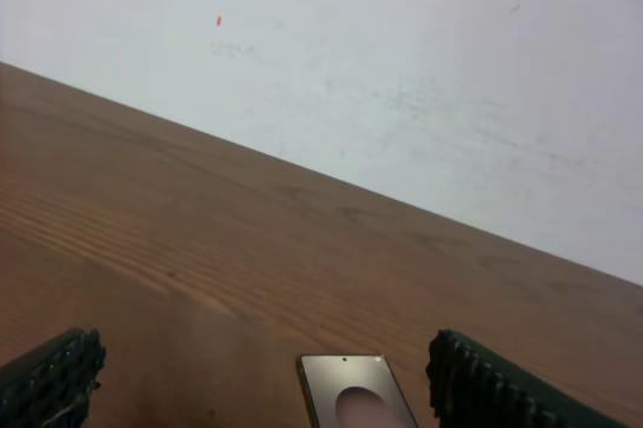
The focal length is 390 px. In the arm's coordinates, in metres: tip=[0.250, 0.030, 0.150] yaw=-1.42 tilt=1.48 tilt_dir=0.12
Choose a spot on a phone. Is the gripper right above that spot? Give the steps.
Phone: pixel (351, 391)
Going straight down, the gripper lands: below the picture
Error right in the picture ≈ 0.110 m
Error up in the picture ≈ 0.108 m
Picture right, in the arm's axes = (cos(yaw), sin(yaw)) = (cos(-1.42), sin(-1.42)) = (0.150, -0.989)
Picture up, in the arm's axes = (-sin(yaw), cos(yaw)) = (0.989, 0.150)
Move = error right × picture right + error up × picture up = 0.110 × (0.150, -0.989) + 0.108 × (0.989, 0.150) = (0.123, -0.093) m
New position = tip + move = (0.250, 0.030) + (0.123, -0.093) = (0.373, -0.063) m
Distance to move = √(0.123² + (-0.093)²) = 0.154 m
Lined up (within 0.02 m)? 0.154 ≥ 0.02, so no
